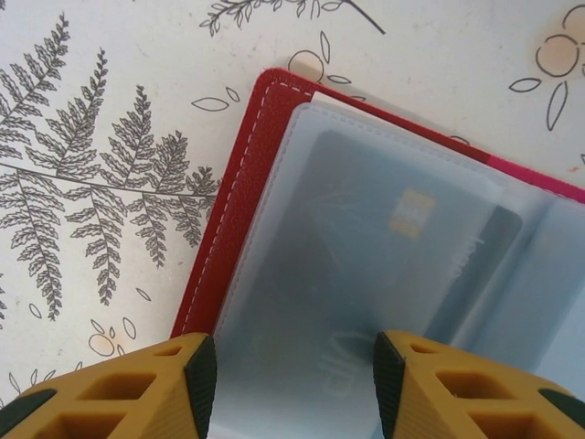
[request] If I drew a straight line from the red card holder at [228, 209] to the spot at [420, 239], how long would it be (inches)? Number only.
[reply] 1.9
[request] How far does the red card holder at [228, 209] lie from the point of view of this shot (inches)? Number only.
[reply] 3.7
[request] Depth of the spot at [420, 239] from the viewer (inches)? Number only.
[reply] 3.4
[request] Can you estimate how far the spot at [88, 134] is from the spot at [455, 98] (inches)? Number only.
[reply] 3.7
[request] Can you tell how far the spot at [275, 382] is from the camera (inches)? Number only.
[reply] 3.8
